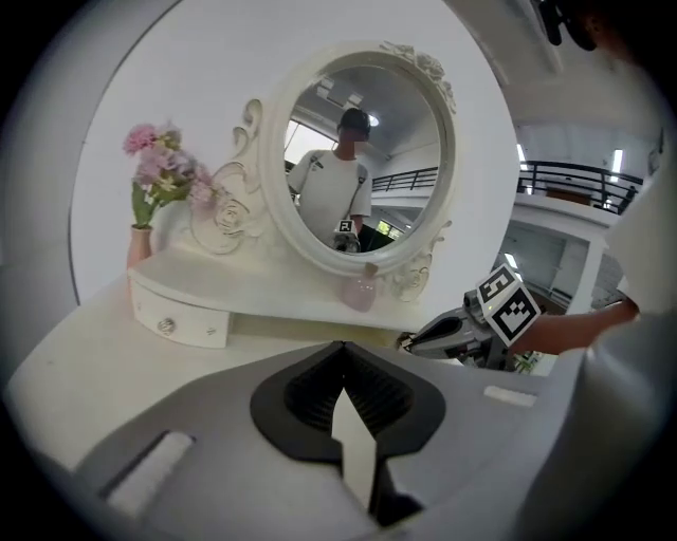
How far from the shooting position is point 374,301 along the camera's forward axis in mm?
438

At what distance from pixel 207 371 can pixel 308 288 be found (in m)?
0.24

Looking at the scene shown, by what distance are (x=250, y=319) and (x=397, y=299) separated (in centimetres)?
41.3

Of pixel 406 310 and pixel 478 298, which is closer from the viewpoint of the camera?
pixel 478 298

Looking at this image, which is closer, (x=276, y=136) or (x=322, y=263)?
(x=276, y=136)

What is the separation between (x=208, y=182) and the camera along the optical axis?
19.4 cm

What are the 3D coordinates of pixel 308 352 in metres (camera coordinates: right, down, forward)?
(-0.019, 0.049, 0.086)

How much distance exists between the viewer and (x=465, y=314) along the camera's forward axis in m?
0.21

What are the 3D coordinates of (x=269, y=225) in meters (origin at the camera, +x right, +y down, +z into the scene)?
(-0.139, -0.085, 0.292)

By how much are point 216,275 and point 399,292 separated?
18.51 inches

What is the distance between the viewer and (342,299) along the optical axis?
364 millimetres

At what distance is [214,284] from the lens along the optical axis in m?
0.21

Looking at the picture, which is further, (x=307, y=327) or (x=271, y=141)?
(x=307, y=327)

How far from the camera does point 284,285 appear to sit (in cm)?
31.7

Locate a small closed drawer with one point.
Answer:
[180,317]

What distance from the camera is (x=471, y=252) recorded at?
1.920 feet

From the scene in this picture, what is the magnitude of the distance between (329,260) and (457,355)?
294 mm

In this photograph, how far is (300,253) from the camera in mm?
325
